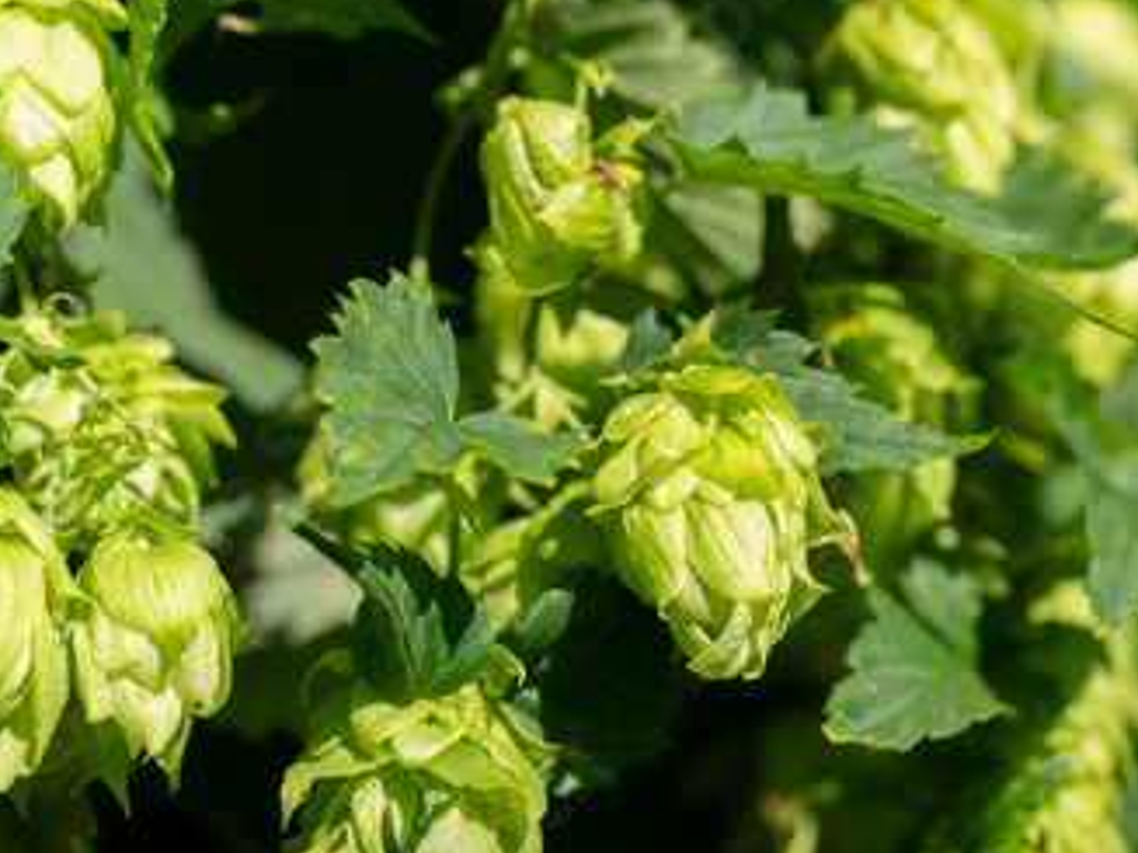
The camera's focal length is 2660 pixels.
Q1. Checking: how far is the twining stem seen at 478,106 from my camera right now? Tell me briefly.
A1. Maybe 0.34 metres.

